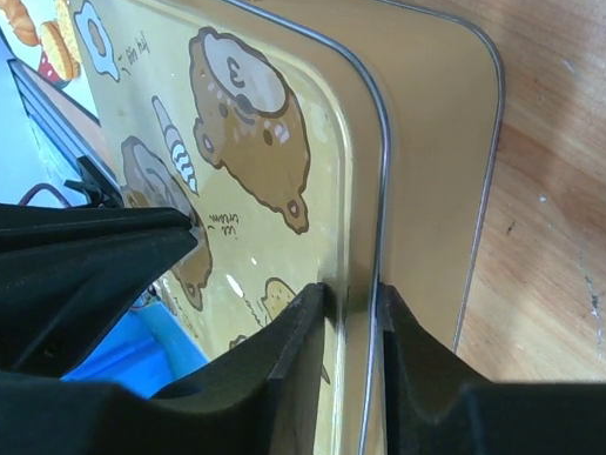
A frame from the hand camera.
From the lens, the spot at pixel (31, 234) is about 19.6 cm away.
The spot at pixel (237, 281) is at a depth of 19.9 cm.
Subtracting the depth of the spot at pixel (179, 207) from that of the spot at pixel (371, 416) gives -4.7 cm.
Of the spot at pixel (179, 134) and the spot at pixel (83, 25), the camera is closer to the spot at pixel (179, 134).
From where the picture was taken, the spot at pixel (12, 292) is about 19.3 cm away.
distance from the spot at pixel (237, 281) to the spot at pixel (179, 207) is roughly 4.5 cm
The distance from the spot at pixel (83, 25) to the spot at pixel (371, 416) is 19.4 cm.
